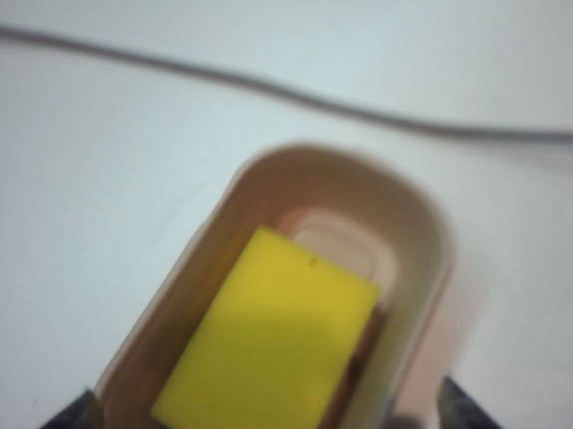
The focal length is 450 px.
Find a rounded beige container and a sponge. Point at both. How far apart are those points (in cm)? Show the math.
Rounded beige container: pixel (337, 203), depth ≈ 25.9 cm
Sponge: pixel (250, 385), depth ≈ 20.5 cm
Offset in the image plane ≈ 9.5 cm
Depth offset = 25.9 - 20.5 = 5.4 cm
Straight-line distance = sqrt(offset in the image plane^2 + depth offset^2) = sqrt(9.5^2 + 5.4^2) = 10.9 cm
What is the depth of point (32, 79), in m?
0.312
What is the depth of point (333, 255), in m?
0.258
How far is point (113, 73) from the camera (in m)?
0.312
